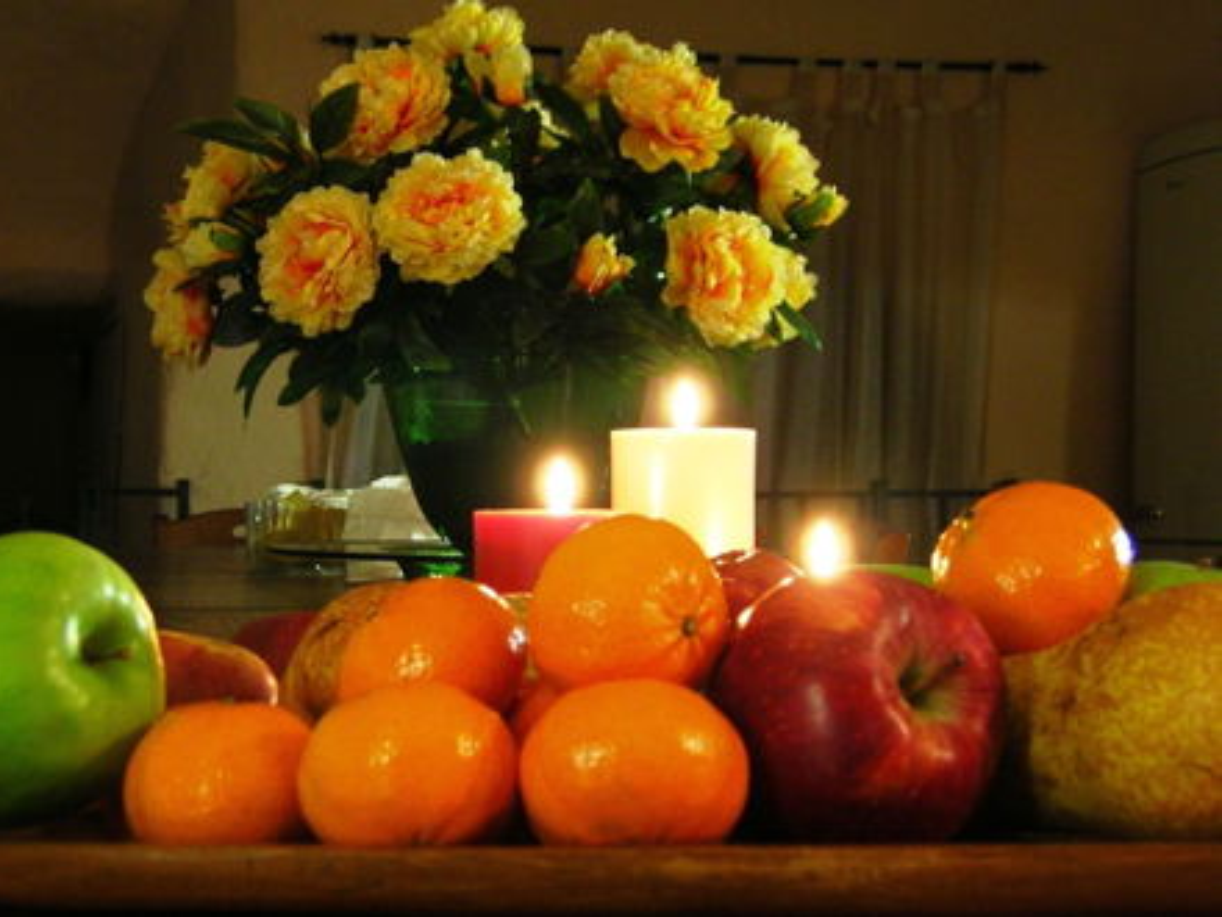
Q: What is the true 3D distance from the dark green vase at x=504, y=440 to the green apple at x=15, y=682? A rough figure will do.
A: about 74 cm
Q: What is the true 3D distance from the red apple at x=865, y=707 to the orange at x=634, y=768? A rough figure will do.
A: about 8 cm
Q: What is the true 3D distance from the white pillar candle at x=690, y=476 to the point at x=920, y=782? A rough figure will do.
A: about 50 cm
